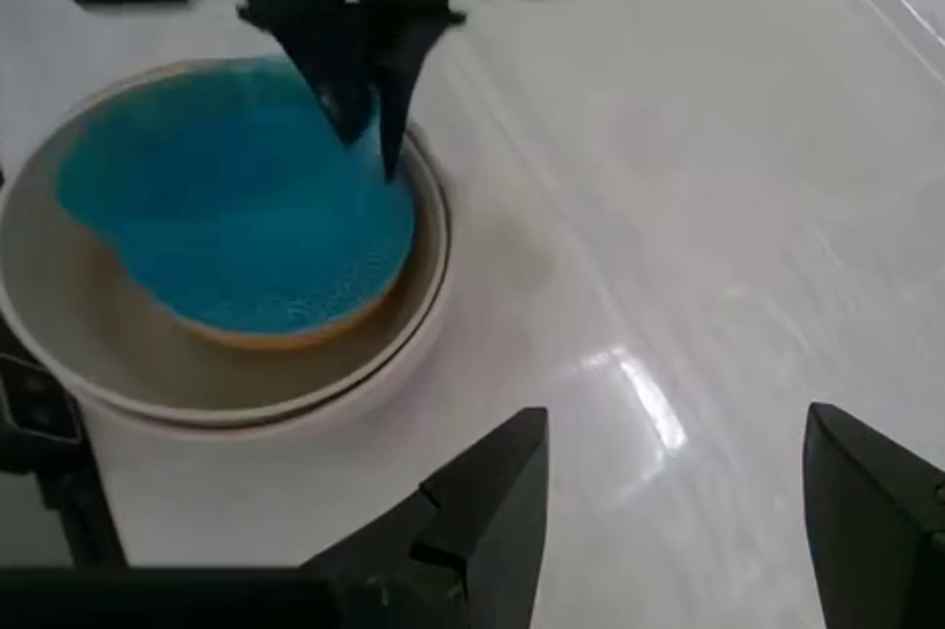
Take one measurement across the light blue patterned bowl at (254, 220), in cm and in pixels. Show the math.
Real size ≈ 14.2 cm
Edge pixels: (140, 86), (362, 308)
Size in pixels = √((362 − 140)² + (308 − 86)²) = 314 px
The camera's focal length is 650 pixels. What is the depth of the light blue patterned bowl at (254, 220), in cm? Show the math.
Depth = focal length × real size ÷ size in pixels = 650 × 14.2 ÷ 314 = 29.4 cm
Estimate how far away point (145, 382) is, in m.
0.279
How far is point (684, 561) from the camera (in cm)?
33.2
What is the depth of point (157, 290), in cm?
26.9
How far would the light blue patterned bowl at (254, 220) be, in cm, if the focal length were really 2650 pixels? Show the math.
Depth = focal length × real size ÷ size in pixels = 2650 × 14.2 ÷ 314 = 119.8 cm
